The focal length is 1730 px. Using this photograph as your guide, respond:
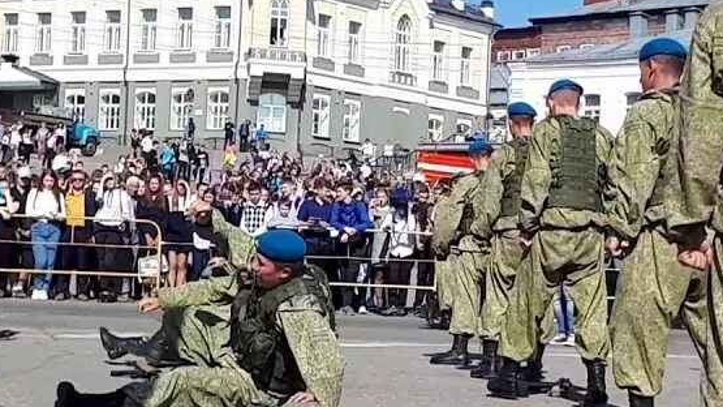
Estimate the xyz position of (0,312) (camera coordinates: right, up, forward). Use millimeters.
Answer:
(-4186, -1269, 20370)

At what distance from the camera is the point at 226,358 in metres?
9.48

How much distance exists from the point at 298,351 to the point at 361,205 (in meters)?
16.6

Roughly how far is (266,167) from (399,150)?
24.1 meters

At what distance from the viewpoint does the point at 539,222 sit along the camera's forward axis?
36.7 ft

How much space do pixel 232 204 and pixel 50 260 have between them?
3.27m

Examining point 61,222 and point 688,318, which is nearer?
point 688,318

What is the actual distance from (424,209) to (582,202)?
48.1 feet

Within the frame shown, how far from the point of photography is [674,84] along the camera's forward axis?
9619mm

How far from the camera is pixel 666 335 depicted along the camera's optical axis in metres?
9.06

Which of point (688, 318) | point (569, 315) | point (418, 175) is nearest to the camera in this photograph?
point (688, 318)

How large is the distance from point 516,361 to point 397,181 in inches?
875

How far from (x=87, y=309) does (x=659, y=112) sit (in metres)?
13.6

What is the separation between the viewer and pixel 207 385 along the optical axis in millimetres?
9123

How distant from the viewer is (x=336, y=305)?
25.1 metres

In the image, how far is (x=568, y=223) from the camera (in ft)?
36.3

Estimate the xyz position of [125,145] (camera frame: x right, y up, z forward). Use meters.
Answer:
(-8.62, 2.11, 64.16)

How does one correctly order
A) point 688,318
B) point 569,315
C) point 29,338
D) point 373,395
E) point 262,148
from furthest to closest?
point 262,148 → point 569,315 → point 29,338 → point 373,395 → point 688,318

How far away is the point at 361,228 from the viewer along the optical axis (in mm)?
25143

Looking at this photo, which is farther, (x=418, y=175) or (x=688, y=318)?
(x=418, y=175)

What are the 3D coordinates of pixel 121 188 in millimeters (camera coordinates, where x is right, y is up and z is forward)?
(-3509, 215, 25663)

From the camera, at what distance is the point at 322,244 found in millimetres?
24875

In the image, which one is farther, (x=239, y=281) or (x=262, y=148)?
(x=262, y=148)
